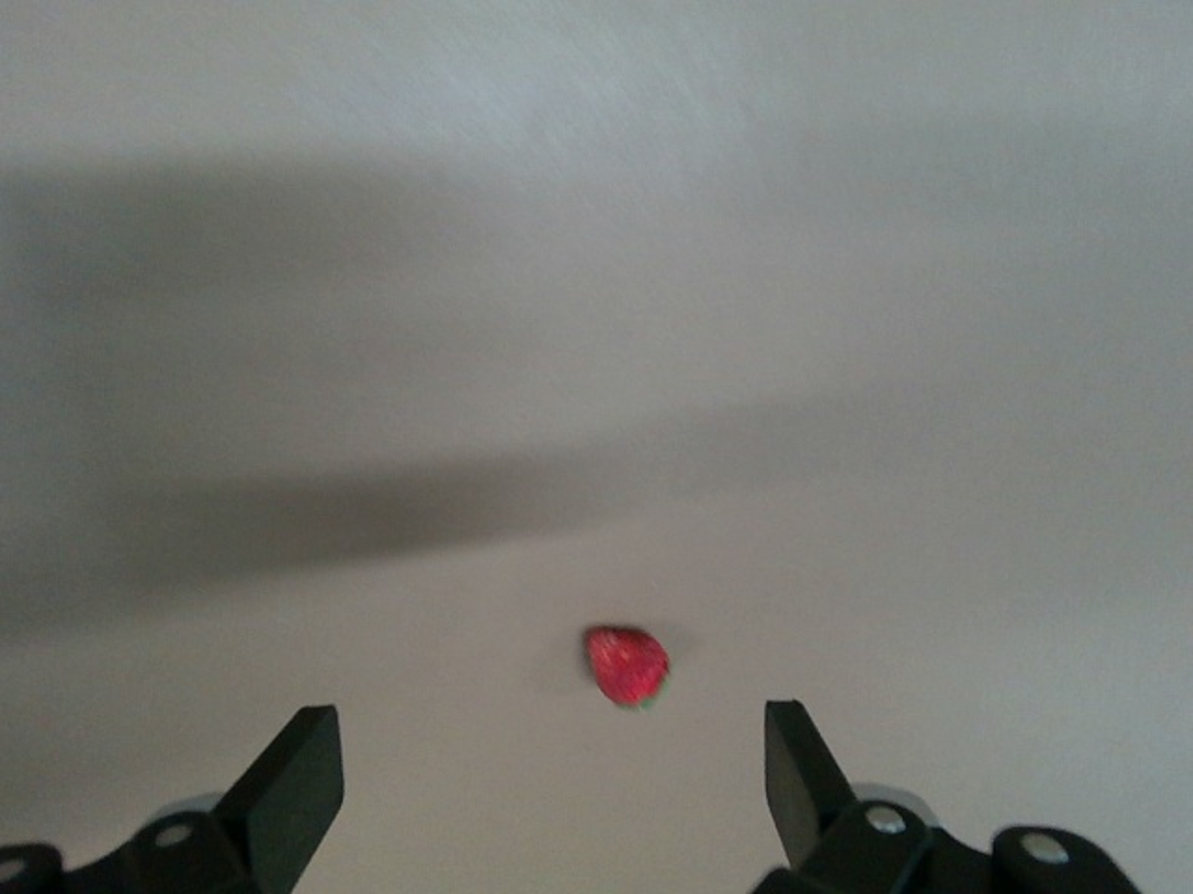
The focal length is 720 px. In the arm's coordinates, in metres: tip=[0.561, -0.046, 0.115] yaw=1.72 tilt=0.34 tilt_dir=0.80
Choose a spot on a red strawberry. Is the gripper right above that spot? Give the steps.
Red strawberry: pixel (627, 660)
Spot straight below the gripper: (501, 490)
Error right in the picture ≈ 0.046 m
Error up in the picture ≈ -0.078 m
Picture right, in the arm's axes = (cos(yaw), sin(yaw)) = (cos(1.72), sin(1.72)) = (-0.149, 0.989)
Picture up, in the arm's axes = (-sin(yaw), cos(yaw)) = (-0.989, -0.149)
Move = error right × picture right + error up × picture up = 0.046 × (-0.149, 0.989) + (-0.078) × (-0.989, -0.149) = (0.070, 0.057) m
Target = tip + move = (0.561, -0.046) + (0.070, 0.057) = (0.631, 0.011) m
Length of the move = √(0.070² + 0.057²) = 0.090 m
Lined up (within 0.02 m)? 0.090 ≥ 0.02, so no
